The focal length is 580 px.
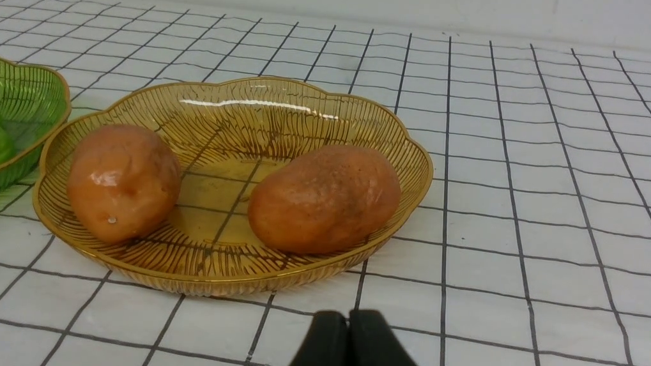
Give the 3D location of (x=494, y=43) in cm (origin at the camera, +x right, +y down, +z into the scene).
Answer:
(20.7, -17.1, 71.6)

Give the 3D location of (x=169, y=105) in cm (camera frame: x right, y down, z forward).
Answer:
(-12.5, -6.2, 46.8)

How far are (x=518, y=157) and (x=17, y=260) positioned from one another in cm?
37.6

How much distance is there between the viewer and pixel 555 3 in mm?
703

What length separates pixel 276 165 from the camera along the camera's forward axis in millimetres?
453

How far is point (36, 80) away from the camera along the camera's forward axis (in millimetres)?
486

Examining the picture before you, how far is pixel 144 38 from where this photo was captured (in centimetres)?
68.2

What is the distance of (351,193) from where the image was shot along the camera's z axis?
1.081 feet

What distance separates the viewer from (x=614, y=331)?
1.055 ft

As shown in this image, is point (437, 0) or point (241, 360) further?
point (437, 0)

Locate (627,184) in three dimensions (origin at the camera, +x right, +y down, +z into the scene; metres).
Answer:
(0.236, 0.001, 0.454)

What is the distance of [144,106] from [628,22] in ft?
1.873

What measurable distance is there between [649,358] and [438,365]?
115mm

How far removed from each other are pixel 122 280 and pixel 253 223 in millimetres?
83

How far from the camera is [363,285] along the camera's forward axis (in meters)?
0.343

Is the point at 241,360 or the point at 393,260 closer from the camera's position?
the point at 241,360

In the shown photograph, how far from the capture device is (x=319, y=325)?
0.346 ft

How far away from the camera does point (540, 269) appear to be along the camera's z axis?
0.364 m

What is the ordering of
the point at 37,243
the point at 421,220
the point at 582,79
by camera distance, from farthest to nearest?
the point at 582,79 > the point at 421,220 > the point at 37,243

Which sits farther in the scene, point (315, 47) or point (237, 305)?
point (315, 47)

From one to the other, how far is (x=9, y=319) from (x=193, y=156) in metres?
0.187

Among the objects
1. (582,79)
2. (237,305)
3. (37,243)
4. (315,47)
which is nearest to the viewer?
(237,305)

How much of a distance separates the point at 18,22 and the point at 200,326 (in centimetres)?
57.0
